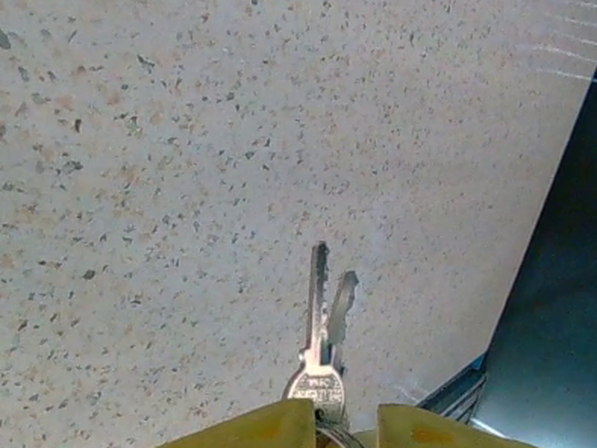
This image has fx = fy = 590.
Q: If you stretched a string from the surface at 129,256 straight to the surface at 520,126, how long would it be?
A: ~14 inches
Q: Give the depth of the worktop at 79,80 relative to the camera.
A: ~6 inches
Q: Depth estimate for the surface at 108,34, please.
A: ~6 inches
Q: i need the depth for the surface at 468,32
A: ~13 inches
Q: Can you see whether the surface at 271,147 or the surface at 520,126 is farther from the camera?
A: the surface at 520,126
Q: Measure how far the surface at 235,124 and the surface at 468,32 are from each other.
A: ~7 inches
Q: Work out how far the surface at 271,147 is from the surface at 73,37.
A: ~4 inches
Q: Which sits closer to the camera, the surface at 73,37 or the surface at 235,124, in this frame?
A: the surface at 73,37
